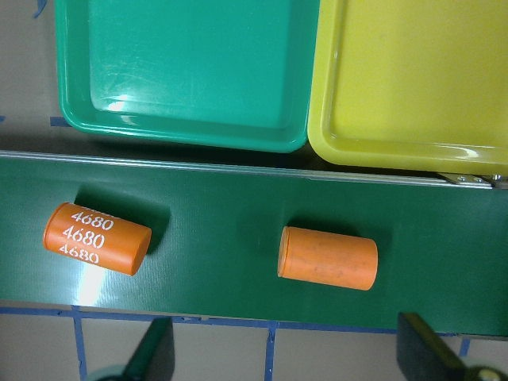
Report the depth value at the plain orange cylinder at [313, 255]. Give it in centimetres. 31.7cm
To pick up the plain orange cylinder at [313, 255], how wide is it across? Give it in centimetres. 4.4cm
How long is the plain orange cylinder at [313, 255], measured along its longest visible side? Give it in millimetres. 84mm
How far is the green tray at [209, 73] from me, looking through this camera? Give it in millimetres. 372mm
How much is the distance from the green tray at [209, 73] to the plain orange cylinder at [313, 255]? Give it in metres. 0.206m
